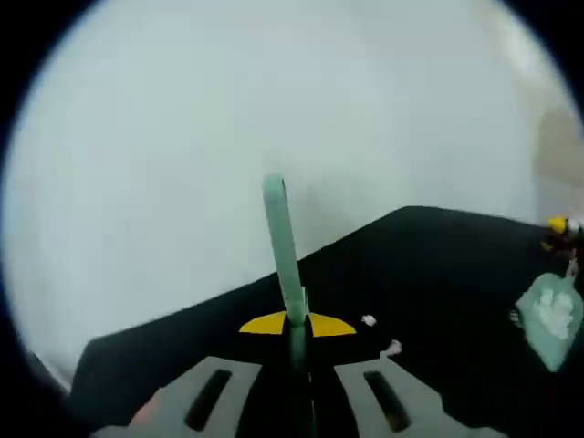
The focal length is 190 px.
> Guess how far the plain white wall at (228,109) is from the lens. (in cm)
Roughly 34.9 centimetres
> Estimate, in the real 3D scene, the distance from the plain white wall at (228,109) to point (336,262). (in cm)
Roughly 41.9 centimetres
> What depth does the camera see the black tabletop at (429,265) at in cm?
Roughly 30.6 centimetres
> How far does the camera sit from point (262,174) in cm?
Roughly 41.6 centimetres
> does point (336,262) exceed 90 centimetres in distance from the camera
No
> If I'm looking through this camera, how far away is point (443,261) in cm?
Roughly 29.7 centimetres
